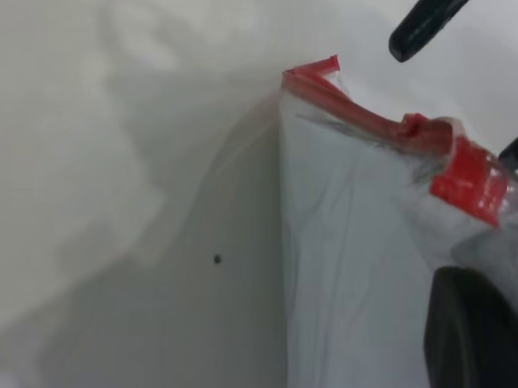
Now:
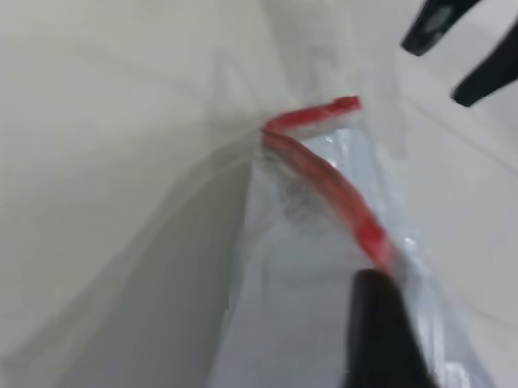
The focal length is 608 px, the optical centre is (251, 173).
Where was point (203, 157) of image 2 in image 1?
[122, 155]
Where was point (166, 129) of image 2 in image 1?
[75, 127]
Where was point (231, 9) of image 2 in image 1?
out of view
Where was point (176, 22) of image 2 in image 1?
out of view
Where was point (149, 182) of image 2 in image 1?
[56, 192]
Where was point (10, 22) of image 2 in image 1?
out of view
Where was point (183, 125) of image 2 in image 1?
[96, 120]
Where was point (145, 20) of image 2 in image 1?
out of view
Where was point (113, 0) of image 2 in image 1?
out of view
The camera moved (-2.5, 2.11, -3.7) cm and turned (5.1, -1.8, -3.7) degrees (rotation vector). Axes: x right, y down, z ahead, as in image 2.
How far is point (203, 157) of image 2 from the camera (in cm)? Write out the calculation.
Match in image 1: (122, 155)
Lens distortion: small
With the camera's turn undone = (122, 155) rotated by (-5.1, 1.8, 3.7) degrees = (141, 201)
Parallax in x = 141 - 203 = -62 px
Pixels from centre = 141 - 251 = -110 px
Depth = (focal length * move right - pixels from centre * move ahead) / parallax = (608 * (-2.5) - (-110) * (-3.7)) / (-62) = (-1520 - 407) / (-62) = -1927 / (-62) = 31.1 cm
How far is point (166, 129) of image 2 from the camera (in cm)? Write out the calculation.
Match in image 1: (75, 127)
Lens distortion: small
With the camera's turn undone = (75, 127) rotated by (-5.1, 1.8, 3.7) degrees = (98, 171)
Parallax in x = 98 - 166 = -68 px
Pixels from centre = 98 - 251 = -153 px
Depth = (focal length * move right - pixels from centre * move ahead) / parallax = (608 * (-2.5) - (-153) * (-3.7)) / (-68) = (-1520 - 566.1) / (-68) = -2086.1 / (-68) = 30.7 cm
